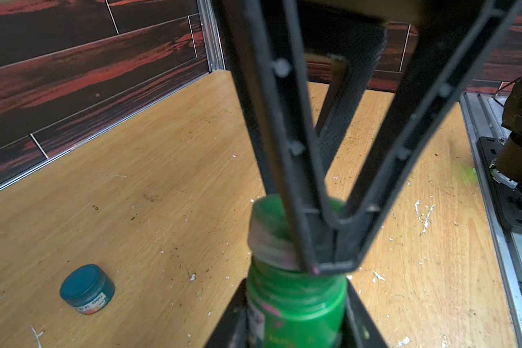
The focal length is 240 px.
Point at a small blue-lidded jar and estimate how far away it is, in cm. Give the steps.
Location: (86, 291)
Edge pixels: (71, 273), (104, 306)
Size in pixels = sqrt((104 - 71)^2 + (306 - 273)^2) = 47 px
True size ≈ 4.4 cm
Depth = focal length * true size / size in pixels = 240 * 4.4 / 47 = 22.5 cm
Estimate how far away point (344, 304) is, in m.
0.07
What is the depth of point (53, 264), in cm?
28.3
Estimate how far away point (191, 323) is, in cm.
23.3
